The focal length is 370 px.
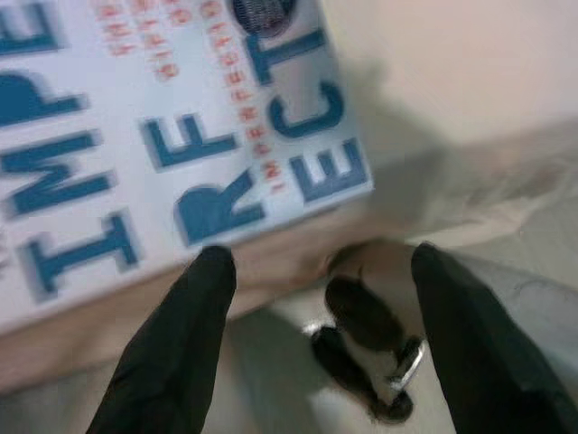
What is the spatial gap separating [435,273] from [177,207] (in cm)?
10.7

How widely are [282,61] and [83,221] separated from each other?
0.114 m

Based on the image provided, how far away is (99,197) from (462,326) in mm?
135

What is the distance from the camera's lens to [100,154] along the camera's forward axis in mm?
148

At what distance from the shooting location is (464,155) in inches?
9.12

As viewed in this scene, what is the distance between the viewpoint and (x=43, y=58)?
148 millimetres

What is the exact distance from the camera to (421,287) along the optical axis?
0.099 metres

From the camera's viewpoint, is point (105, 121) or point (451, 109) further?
point (451, 109)

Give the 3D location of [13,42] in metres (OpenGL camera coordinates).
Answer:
(-0.109, 0.068, -0.145)

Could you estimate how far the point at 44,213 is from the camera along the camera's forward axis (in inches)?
5.51

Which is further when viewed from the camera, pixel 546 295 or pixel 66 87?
pixel 546 295

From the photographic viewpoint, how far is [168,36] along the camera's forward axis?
0.168 metres

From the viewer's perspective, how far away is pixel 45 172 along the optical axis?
0.466 feet

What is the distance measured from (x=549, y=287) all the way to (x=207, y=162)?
22.3 cm

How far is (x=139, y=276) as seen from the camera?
15.1 centimetres

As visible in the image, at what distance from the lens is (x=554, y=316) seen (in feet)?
0.723

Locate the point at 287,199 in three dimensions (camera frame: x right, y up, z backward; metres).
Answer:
(-0.002, 0.007, -0.169)

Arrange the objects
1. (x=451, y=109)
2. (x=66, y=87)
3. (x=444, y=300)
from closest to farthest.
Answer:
1. (x=444, y=300)
2. (x=66, y=87)
3. (x=451, y=109)

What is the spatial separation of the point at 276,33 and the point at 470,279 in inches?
5.87

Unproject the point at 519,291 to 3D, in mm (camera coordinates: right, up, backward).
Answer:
(147, -49, -237)

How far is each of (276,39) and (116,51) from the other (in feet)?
0.239

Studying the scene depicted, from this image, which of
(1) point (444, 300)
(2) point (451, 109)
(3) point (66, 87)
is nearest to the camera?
(1) point (444, 300)
